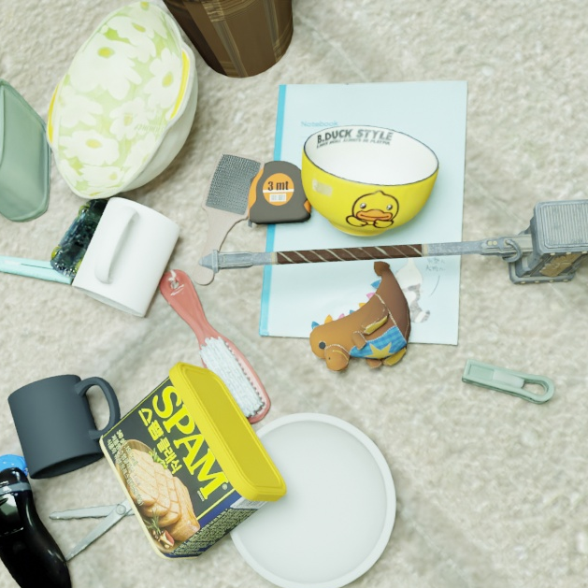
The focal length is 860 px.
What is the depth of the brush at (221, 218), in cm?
82.9
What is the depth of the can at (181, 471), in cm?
73.3
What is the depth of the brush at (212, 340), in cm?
80.1
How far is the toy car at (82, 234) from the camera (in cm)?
85.0
